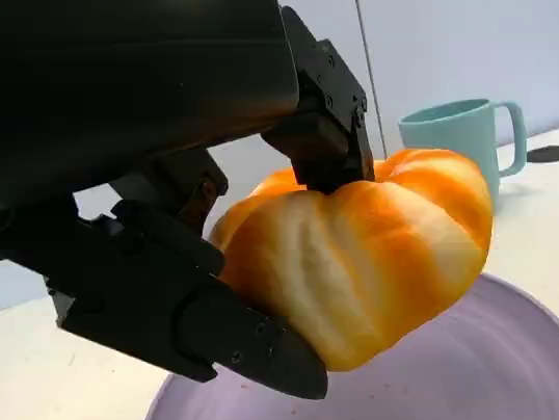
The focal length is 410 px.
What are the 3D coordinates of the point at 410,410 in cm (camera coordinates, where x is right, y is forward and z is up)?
(6.1, 18.4, -9.4)

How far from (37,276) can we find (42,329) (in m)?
0.096

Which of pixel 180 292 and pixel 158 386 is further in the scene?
pixel 158 386

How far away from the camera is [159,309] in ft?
0.280

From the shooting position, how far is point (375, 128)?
18.54 inches

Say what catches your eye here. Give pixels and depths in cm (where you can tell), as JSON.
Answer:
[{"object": "plate", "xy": [506, 384], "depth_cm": 17.8}, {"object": "roll", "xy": [367, 252]}]

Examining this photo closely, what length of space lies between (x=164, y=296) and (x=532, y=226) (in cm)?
32.3

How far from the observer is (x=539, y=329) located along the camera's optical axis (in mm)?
184

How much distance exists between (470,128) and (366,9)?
0.625ft

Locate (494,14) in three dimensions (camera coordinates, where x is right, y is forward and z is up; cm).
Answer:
(23.8, 44.0, 21.9)

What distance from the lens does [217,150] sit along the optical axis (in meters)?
0.457

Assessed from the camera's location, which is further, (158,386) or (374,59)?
(374,59)

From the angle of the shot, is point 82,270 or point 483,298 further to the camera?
point 483,298

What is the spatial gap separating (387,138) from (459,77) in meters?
0.108

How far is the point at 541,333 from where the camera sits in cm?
18.2

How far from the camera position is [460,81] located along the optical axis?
465 millimetres

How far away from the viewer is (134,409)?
24.8 cm

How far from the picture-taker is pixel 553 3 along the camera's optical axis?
1.462 ft
